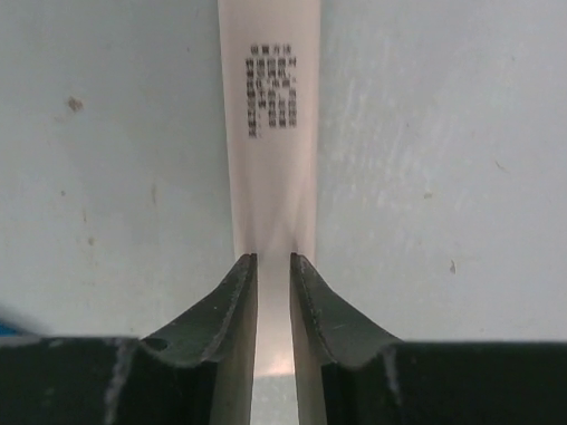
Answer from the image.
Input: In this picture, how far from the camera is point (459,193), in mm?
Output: 155
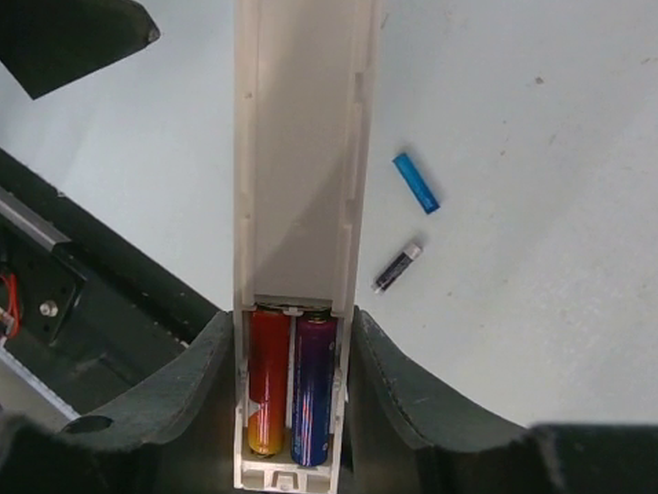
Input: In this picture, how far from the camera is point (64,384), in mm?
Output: 457
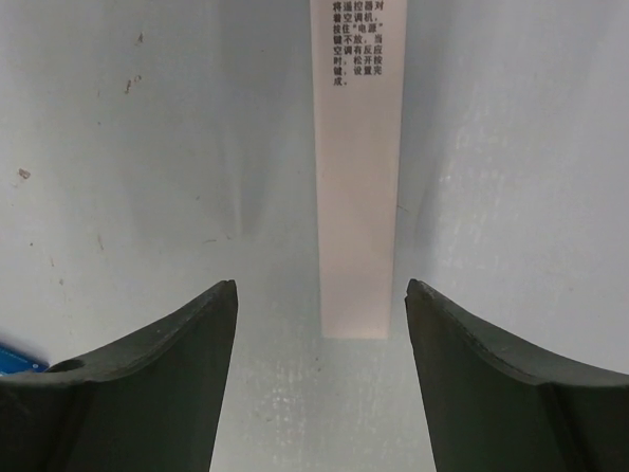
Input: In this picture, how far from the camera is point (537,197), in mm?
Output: 147
